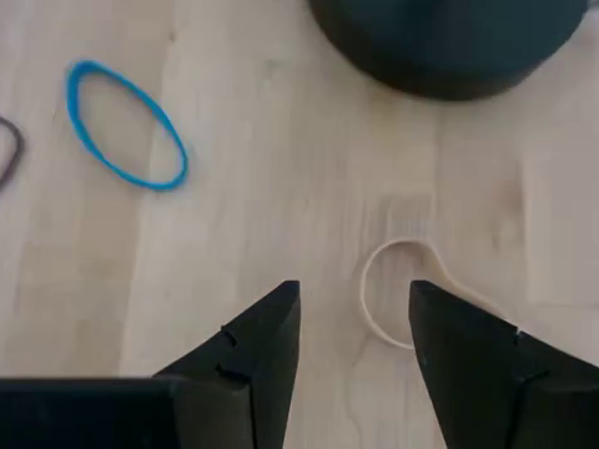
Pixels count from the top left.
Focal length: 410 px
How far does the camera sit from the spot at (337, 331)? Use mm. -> 181 millimetres, roughly.
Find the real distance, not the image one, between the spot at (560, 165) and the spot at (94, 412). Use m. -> approx 0.236 metres
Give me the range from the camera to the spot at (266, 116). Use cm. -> Roughly 20.0 centimetres.
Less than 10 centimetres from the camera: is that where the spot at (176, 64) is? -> No
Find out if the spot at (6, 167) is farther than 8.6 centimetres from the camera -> Yes
